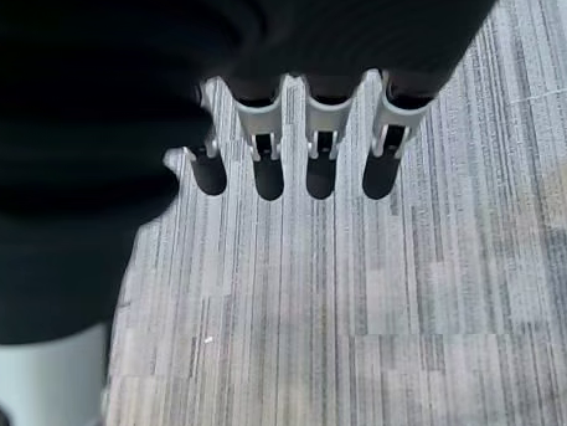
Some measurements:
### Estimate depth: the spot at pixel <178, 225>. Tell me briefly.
It's about 78.8 cm away.

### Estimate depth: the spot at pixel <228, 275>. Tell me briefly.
It's about 70.2 cm away.

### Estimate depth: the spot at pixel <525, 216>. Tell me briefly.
It's about 57.2 cm away.

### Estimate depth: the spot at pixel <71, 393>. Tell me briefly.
It's about 7.9 cm away.

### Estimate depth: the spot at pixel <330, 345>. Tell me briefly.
It's about 59.5 cm away.

